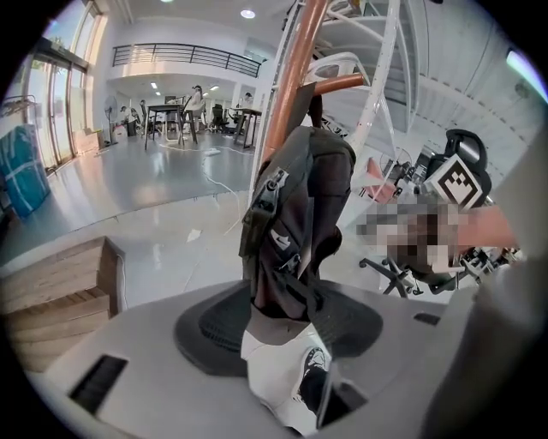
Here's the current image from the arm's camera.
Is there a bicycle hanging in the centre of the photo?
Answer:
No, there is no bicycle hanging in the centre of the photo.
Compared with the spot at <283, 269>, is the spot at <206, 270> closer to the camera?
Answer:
No
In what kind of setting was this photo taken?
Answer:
The photo was taken indoors, in a large open room with a light grey floor and white walls.
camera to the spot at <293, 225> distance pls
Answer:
Looks like 9.9 cm.
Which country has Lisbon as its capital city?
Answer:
Portugal
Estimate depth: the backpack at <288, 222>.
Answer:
Somewhere near 9.8 cm.
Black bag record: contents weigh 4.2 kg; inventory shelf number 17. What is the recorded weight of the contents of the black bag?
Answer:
The recorded weight of the contents is 4.2 kg.
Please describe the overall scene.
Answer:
A wide-angle view shows a black bag hanging in front of the camera in a bright, spacious interior. Tables and tall windows are visible in the background on the left, while office chairs and assorted equipment occupy the right. A railing runs along an upper level.
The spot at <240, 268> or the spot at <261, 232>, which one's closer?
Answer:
The spot at <261, 232> is closer to the camera.
